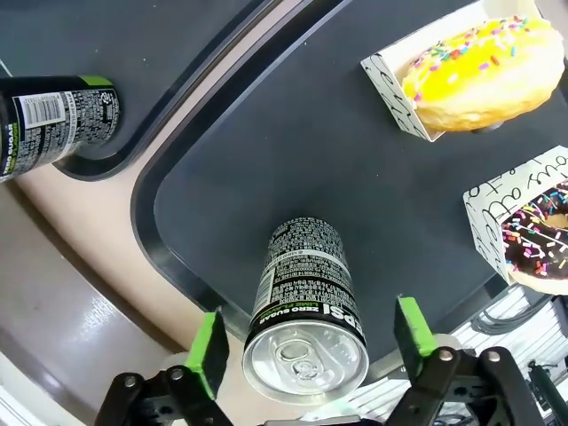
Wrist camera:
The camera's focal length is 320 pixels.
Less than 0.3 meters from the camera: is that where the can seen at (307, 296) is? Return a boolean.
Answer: true
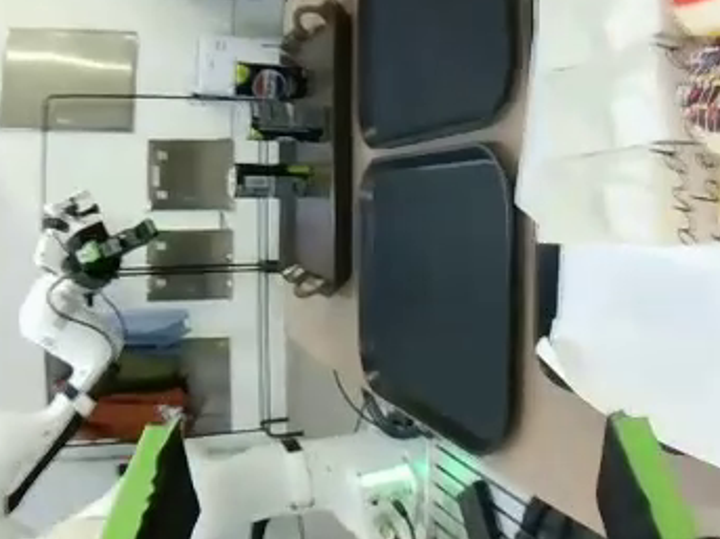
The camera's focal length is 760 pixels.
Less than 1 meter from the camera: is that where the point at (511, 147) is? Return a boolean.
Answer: true
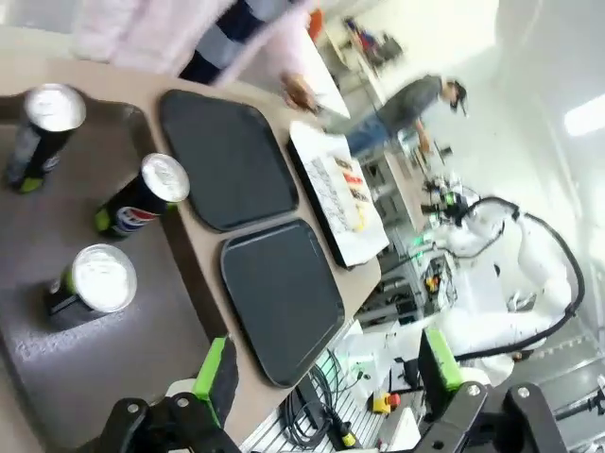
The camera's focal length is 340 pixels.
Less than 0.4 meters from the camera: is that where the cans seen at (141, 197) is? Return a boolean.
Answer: true
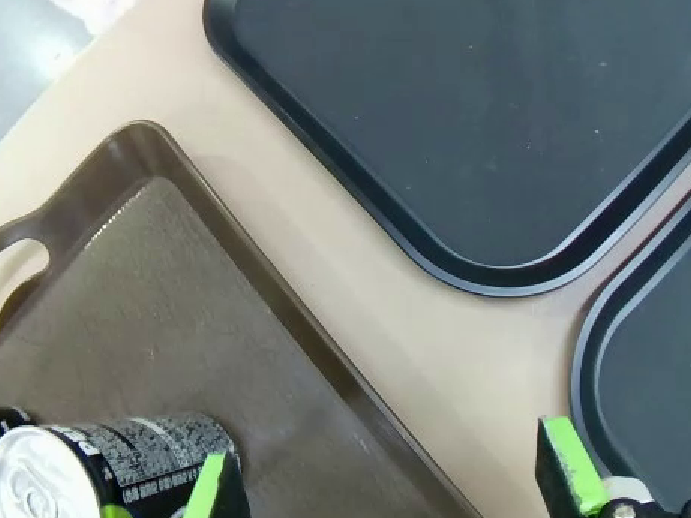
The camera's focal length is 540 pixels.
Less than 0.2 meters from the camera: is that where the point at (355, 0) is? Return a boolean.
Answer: false
